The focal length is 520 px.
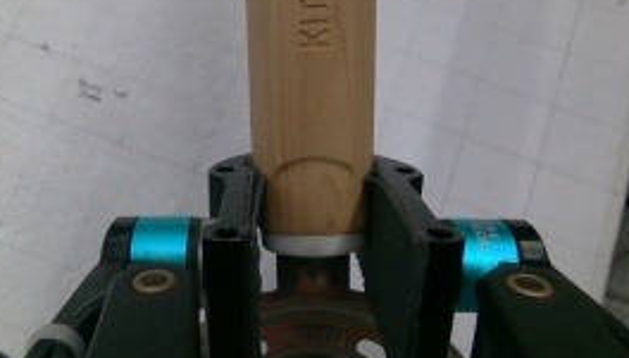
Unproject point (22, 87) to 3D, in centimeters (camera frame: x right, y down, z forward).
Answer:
(-9.0, -2.8, 15.0)

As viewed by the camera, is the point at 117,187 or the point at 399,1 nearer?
the point at 117,187

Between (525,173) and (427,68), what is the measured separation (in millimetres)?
43

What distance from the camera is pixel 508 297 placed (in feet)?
0.227

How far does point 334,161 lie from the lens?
0.086 m

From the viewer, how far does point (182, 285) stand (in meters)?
0.067

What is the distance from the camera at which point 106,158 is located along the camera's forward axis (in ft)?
0.487

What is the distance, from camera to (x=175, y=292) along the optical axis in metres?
0.066

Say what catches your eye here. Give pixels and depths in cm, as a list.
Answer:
- kitchen utensil (310, 56): 8.4 cm

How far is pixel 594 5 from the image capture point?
178mm

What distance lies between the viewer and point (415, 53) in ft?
0.548

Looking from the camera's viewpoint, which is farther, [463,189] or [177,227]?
[463,189]

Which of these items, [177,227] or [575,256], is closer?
[177,227]

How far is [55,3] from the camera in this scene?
15.6 cm

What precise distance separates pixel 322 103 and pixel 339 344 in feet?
0.132

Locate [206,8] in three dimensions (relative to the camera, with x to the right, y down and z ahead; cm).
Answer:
(-3.5, -5.4, 16.2)

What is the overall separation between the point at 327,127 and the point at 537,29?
11.9 cm
